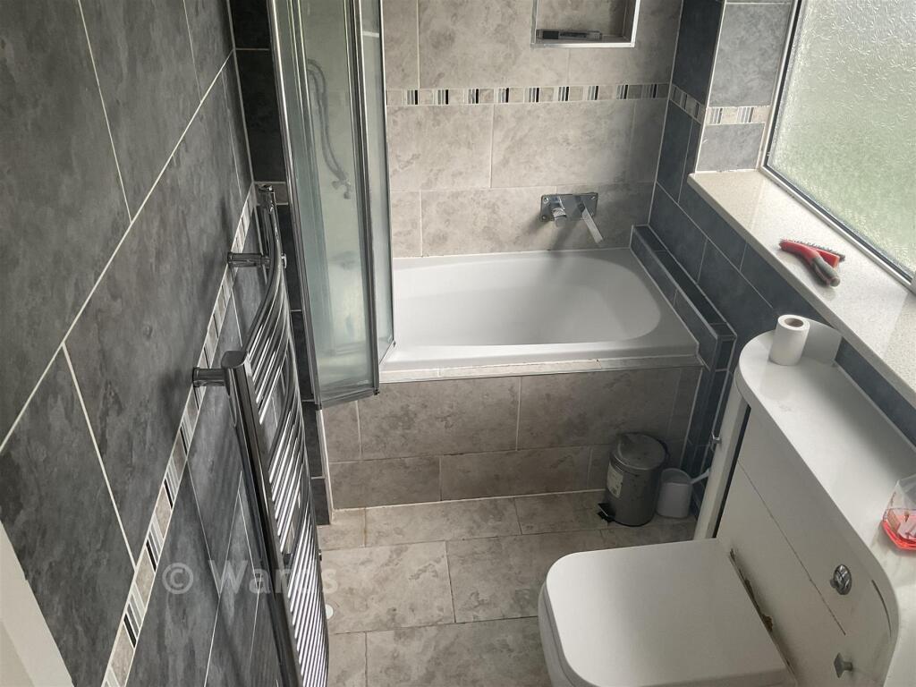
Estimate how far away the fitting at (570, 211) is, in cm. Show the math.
Edge pixels: (539, 214), (596, 213)
True size ≈ 20.6 cm
Size in the image = √((596 - 539)² + (214 - 213)²) = 57 px
Focal length ≈ 770 px
Depth = focal length × true size / size in the image = 770 × 20.6 / 57 = 278.3 cm
